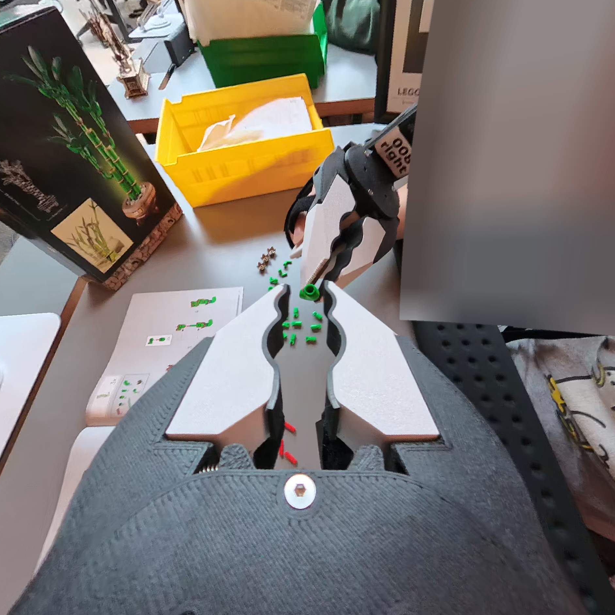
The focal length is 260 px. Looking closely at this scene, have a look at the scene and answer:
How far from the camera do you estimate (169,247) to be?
458 millimetres

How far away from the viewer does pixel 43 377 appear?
36.0 cm

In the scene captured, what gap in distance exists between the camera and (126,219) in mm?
397

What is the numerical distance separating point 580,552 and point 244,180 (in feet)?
2.00

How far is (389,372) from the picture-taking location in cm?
8.0

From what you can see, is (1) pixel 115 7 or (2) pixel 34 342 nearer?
(2) pixel 34 342

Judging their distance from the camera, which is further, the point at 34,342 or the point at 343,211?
the point at 34,342

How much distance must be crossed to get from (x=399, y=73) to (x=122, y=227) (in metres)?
0.56

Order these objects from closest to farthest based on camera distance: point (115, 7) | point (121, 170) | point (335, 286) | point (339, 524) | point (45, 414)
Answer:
1. point (339, 524)
2. point (335, 286)
3. point (45, 414)
4. point (121, 170)
5. point (115, 7)

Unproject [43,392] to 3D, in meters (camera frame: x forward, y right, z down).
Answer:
(0.343, -0.344, 0.110)

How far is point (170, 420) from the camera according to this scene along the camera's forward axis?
6.7cm

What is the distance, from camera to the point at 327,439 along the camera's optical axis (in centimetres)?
29.2

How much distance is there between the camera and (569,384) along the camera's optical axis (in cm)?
26.2

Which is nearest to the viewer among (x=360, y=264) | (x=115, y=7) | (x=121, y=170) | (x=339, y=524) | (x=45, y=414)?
(x=339, y=524)

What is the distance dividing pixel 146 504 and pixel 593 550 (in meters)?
0.36

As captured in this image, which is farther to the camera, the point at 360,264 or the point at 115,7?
the point at 115,7

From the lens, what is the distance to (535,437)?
262mm

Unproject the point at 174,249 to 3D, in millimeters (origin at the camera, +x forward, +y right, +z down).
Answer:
(455, -230, -101)

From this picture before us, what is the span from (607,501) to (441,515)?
0.37 m

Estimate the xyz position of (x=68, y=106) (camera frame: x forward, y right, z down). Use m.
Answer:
(0.301, -0.272, -0.230)

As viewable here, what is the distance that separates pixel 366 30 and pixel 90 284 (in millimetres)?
923

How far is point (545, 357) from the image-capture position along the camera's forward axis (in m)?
0.29

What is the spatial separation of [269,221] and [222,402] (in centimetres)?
44.2
